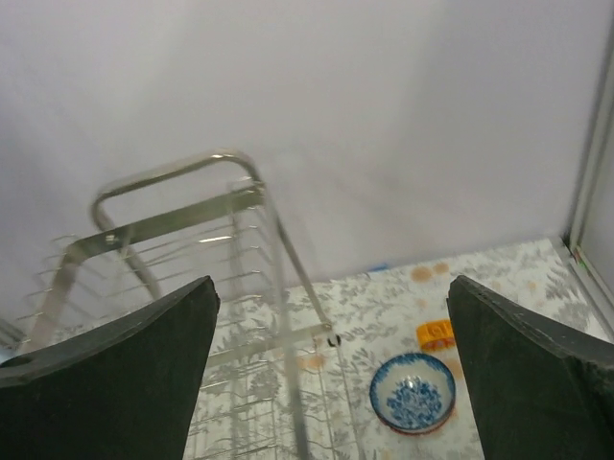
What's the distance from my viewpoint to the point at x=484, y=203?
0.718 m
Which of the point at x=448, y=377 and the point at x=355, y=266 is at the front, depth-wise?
the point at x=448, y=377
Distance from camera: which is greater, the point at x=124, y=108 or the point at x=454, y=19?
the point at x=124, y=108
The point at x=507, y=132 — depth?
0.621 m
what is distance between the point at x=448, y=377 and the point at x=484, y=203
0.317 m
